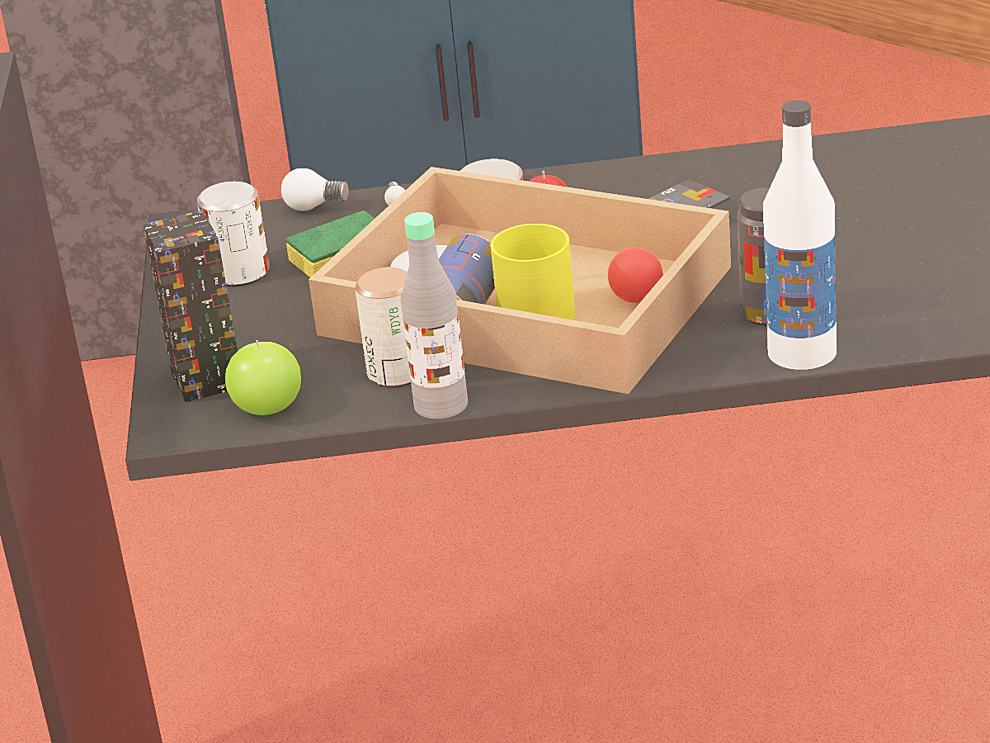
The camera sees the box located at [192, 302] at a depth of 2.54 m.
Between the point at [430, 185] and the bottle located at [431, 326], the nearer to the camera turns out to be the bottle located at [431, 326].
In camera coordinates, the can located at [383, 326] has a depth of 2.54 m.
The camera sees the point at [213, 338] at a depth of 2.57 m.
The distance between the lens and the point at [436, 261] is 2.44 m.
